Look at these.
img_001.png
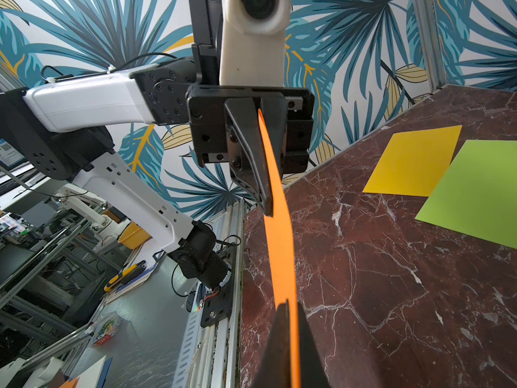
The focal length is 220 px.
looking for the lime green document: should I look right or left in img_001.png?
right
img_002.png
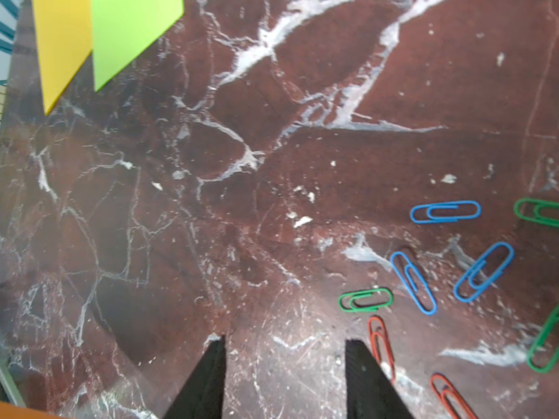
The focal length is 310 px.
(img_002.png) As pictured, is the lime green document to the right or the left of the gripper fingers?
left
